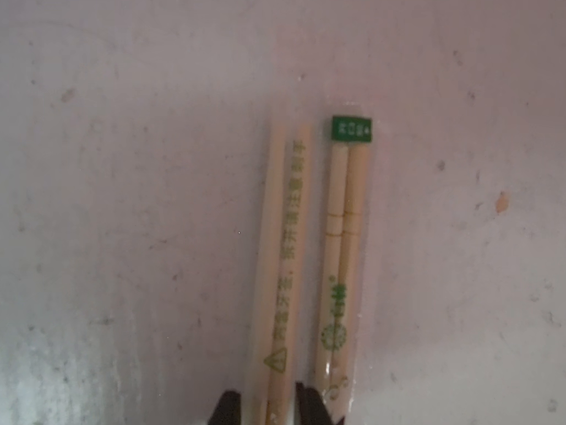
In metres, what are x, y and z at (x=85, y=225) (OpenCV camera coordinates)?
(-0.047, 0.003, 0.088)

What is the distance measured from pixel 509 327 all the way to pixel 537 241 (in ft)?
0.094

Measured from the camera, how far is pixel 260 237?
0.099 metres

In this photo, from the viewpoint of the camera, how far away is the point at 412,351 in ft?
0.393

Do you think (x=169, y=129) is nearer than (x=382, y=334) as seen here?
Yes

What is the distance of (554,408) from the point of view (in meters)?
0.139

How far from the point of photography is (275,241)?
10.0cm

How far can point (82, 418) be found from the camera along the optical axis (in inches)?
3.72

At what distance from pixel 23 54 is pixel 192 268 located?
5.9cm

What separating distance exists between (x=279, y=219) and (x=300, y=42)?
0.043 m

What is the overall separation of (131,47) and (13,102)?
28mm

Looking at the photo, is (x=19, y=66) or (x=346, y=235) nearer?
(x=19, y=66)

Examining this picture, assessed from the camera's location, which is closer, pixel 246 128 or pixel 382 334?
pixel 246 128

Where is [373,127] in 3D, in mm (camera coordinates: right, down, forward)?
(25, -22, 104)

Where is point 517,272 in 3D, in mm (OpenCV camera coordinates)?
(78, 18, 126)

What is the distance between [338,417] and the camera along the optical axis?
112mm

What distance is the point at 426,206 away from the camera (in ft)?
0.371

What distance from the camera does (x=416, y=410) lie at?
0.405ft

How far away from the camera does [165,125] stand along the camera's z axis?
90mm

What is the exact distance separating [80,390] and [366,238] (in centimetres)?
8.4
